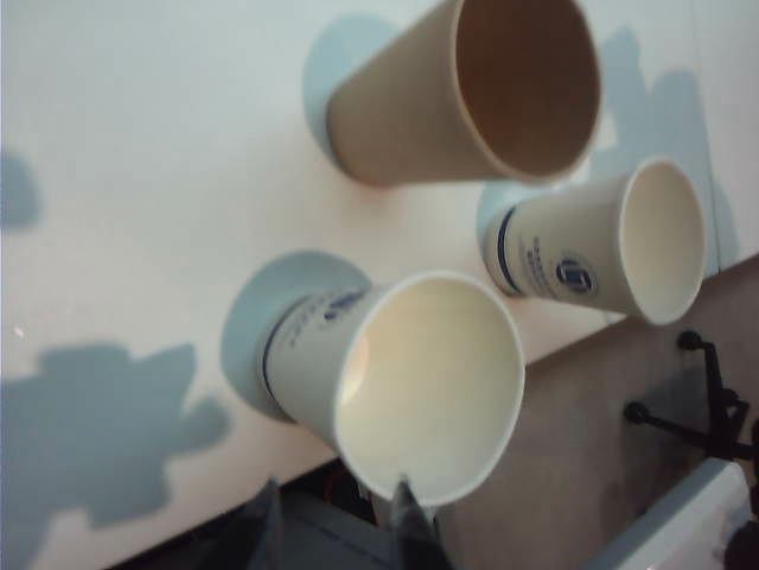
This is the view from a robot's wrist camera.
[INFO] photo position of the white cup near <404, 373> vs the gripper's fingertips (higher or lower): higher
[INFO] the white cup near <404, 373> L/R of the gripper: right
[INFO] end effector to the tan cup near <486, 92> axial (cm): 16.5
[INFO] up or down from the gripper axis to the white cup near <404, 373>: down
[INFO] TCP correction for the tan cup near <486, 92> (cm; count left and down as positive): -4.7, -4.2
